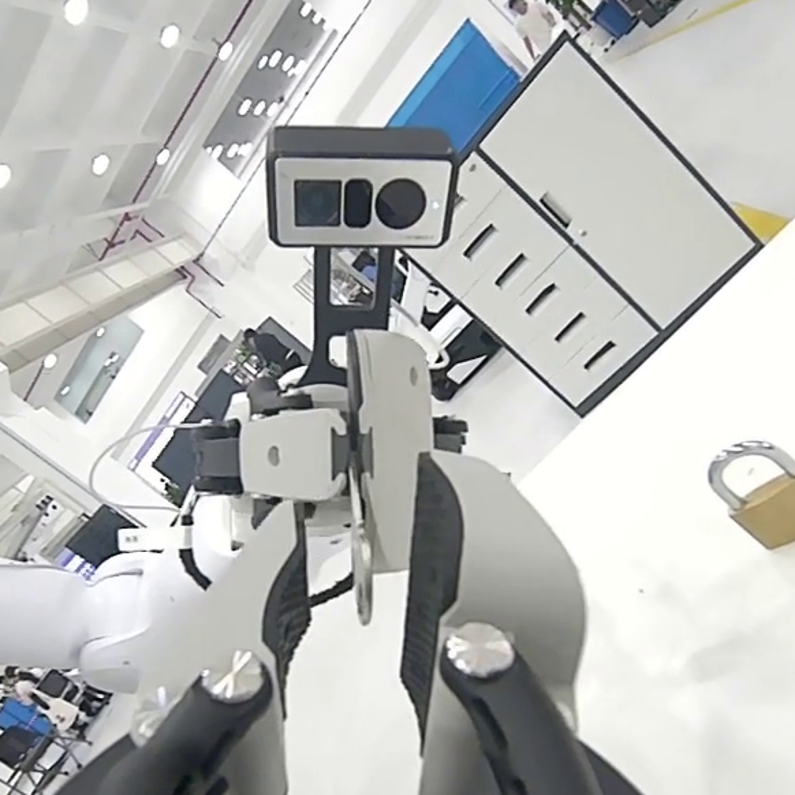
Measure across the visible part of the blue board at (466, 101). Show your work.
True size: about 21.9 cm
Opposite edges: (426, 71), (489, 119)
Size in pixels = sqrt((489 - 426)^2 + (119 - 71)^2) = 79 px
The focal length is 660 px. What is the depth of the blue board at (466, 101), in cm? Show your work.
Distance = focal length * true size / size in pixels = 660 * 21.9 / 79 = 183.0 cm
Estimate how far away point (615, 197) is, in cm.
192.5
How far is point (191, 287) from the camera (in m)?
6.02
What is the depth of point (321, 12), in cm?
554.0
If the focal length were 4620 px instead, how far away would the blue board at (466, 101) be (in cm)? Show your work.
Distance = focal length * true size / size in pixels = 4620 * 21.9 / 79 = 1280.7 cm
